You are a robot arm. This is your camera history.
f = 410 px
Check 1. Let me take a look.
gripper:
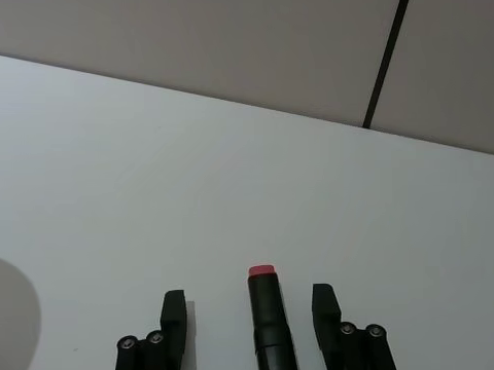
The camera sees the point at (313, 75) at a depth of 25.7cm.
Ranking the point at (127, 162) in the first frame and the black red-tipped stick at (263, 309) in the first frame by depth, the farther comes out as the point at (127, 162) in the first frame.
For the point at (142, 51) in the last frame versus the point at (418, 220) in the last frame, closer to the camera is the point at (418, 220) in the last frame.
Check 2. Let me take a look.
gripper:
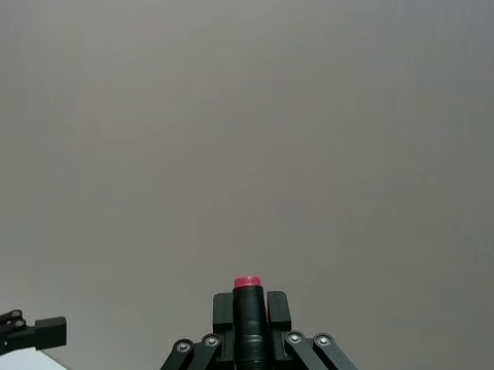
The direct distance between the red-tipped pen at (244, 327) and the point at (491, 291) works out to 21.2cm.
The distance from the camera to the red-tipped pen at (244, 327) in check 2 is 14.4cm.
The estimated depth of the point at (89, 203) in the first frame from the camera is 23.8cm.
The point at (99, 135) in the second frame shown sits 47.3cm from the camera.
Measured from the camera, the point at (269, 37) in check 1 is 24.5cm away.
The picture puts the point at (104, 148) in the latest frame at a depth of 47.0cm.
